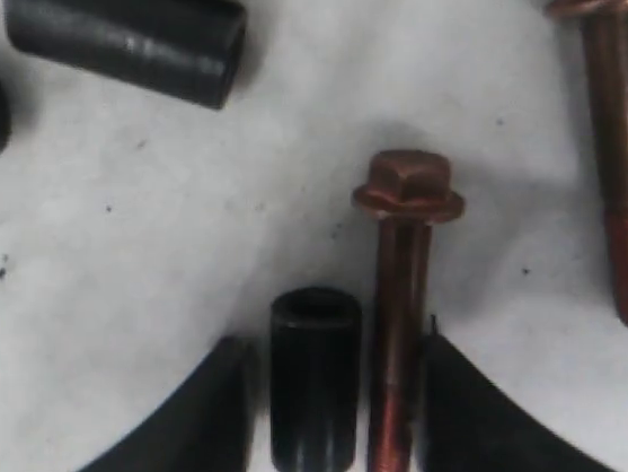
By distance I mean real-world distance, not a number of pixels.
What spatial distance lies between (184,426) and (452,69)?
0.256 ft

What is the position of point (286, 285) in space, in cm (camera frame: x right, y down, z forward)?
(-0.6, 1.0, 11.8)

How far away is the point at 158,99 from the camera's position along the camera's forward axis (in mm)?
105

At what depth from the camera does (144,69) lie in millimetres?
89

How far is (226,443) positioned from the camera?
92 millimetres

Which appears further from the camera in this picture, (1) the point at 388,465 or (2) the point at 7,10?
(1) the point at 388,465

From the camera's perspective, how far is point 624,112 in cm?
10.1

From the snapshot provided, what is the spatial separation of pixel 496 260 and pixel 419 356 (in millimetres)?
27

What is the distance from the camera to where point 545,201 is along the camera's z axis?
4.52 inches

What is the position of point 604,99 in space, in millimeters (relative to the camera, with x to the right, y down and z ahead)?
(54, -25, 102)

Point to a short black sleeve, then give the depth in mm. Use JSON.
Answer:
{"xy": [316, 385], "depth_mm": 106}

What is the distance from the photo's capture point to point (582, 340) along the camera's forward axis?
0.13 meters

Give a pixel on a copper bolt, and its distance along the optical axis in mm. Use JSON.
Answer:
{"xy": [405, 313], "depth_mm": 109}

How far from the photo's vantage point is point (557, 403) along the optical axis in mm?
131

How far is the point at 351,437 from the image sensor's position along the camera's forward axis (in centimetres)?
11.5

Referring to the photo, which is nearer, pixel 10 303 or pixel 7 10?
pixel 7 10

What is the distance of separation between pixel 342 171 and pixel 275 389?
1.78 inches

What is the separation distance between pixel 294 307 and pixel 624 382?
0.264 ft
